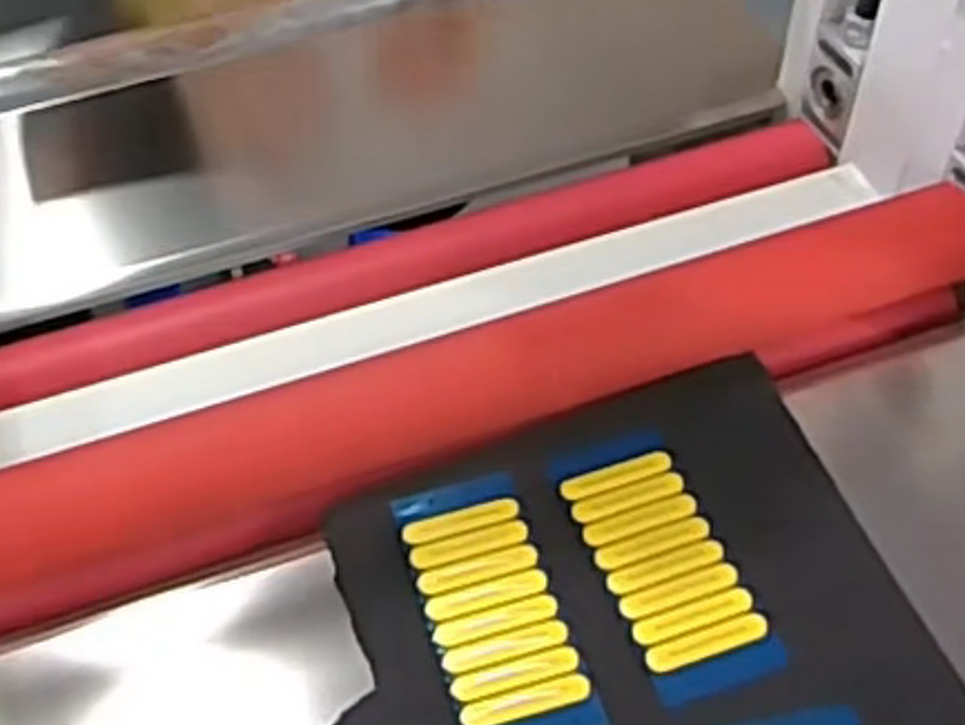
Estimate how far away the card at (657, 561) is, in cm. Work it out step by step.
Edge pixels: (610, 462), (730, 687)
Actual span ≈ 11.0 cm
Apparent span = √((730 - 610)² + (687 - 462)²) = 255 px
Focal length ≈ 1230 px
Distance from the camera = focal length · actual span / apparent span = 1230 · 11.0 / 255 = 53.1 cm
